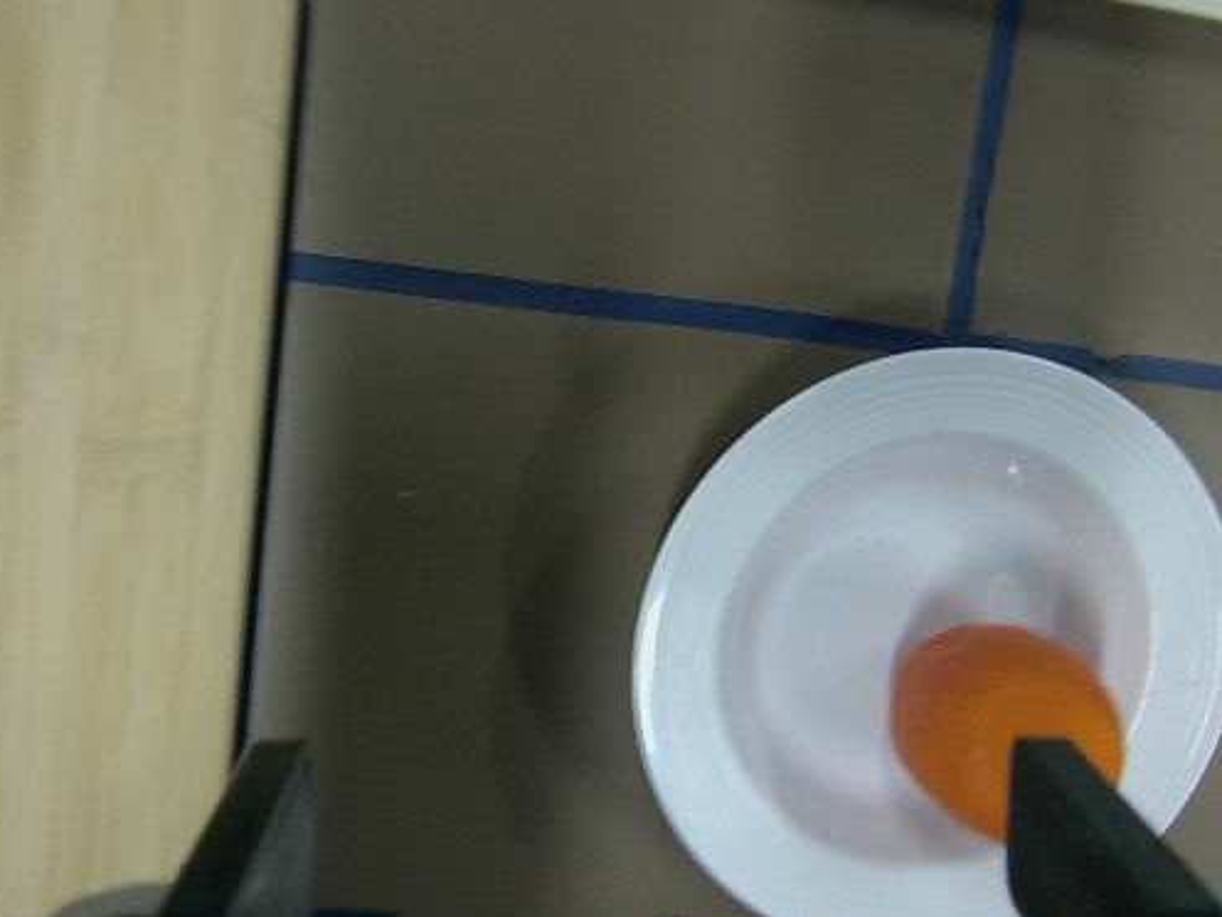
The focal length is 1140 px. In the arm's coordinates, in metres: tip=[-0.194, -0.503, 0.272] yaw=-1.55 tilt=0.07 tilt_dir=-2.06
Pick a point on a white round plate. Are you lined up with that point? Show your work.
White round plate: pixel (930, 491)
Spot straight below the gripper: (548, 410)
Offset right in the image ≈ 0.145 m
Offset up in the image ≈ -0.034 m
Image right, in the arm's axes = (cos(yaw), sin(yaw)) = (cos(-1.55), sin(-1.55)) = (0.021, -1.000)
Image up, in the arm's axes = (-sin(yaw), cos(yaw)) = (1.000, 0.021)
Move = offset right × image right + offset up × image up = 0.145 × (0.021, -1.000) + (-0.034) × (1.000, 0.021) = (-0.031, -0.146) m
New position = tip + move = (-0.194, -0.503) + (-0.031, -0.146) = (-0.225, -0.649) m
Distance to move = √((-0.031)² + (-0.146)²) = 0.149 m
Lined up (within 0.02 m)? 0.149 ≥ 0.02, so no
